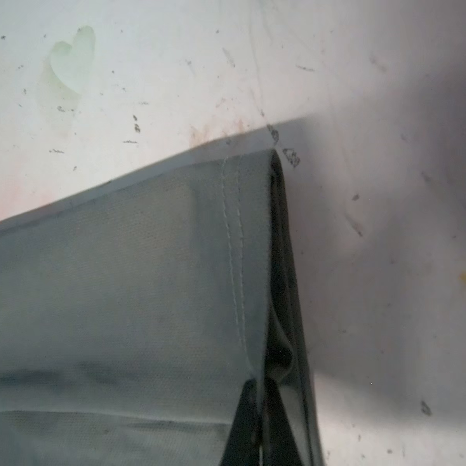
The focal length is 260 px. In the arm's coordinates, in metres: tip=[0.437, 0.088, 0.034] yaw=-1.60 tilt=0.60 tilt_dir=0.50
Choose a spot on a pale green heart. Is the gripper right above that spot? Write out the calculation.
Pale green heart: at (70, 59)
Spot straight below the gripper: (267, 370)
Gap right in the image ≈ -0.109 m
Gap up in the image ≈ 0.147 m
Image right, in the arm's axes = (cos(yaw), sin(yaw)) = (cos(-1.60), sin(-1.60)) = (-0.029, -1.000)
Image up, in the arm's axes = (-sin(yaw), cos(yaw)) = (1.000, -0.029)
Move = gap right * image right + gap up * image up = -0.109 * (-0.029, -1.000) + 0.147 * (1.000, -0.029) = (0.150, 0.105) m
Target = tip + move = (0.437, 0.088) + (0.150, 0.105) = (0.587, 0.193) m
Distance to move = sqrt(0.150^2 + 0.105^2) = 0.183 m
Lined up (within 0.02 m)? 0.183 >= 0.02, so no
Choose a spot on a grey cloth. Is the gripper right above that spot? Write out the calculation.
Grey cloth: at (73, 334)
Spot straight below the gripper: (267, 370)
Gap right in the image ≈ -0.100 m
Gap up in the image ≈ 0.008 m
Image right, in the arm's axes = (cos(yaw), sin(yaw)) = (cos(-1.60), sin(-1.60)) = (-0.029, -1.000)
Image up, in the arm's axes = (-sin(yaw), cos(yaw)) = (1.000, -0.029)
Move = gap right * image right + gap up * image up = -0.100 * (-0.029, -1.000) + 0.008 * (1.000, -0.029) = (0.011, 0.100) m
Target = tip + move = (0.437, 0.088) + (0.011, 0.100) = (0.448, 0.188) m
Distance to move = sqrt(0.011^2 + 0.100^2) = 0.101 m
Lined up (within 0.02 m)? 0.101 >= 0.02, so no
